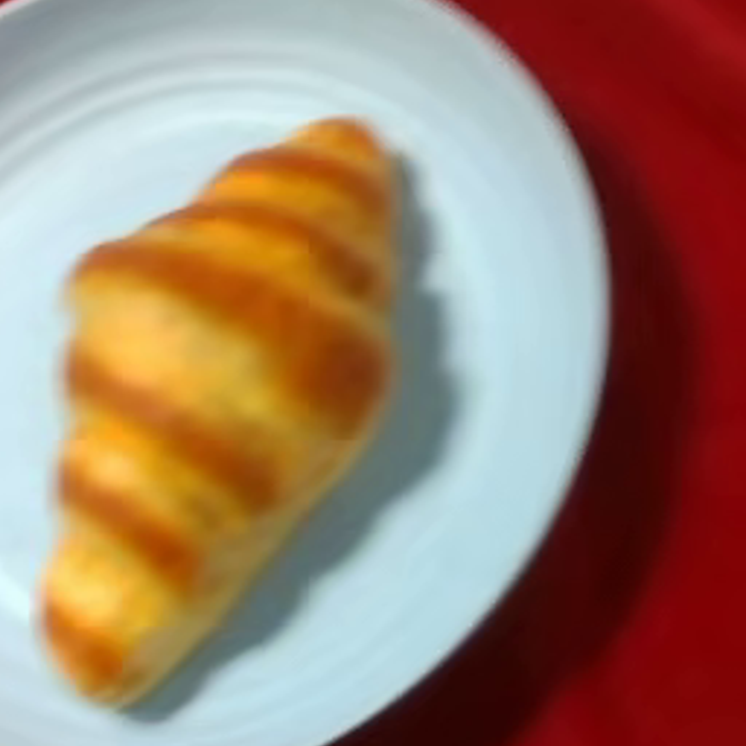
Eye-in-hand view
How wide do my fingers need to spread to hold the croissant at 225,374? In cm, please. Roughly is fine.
Best guess: 7 centimetres.

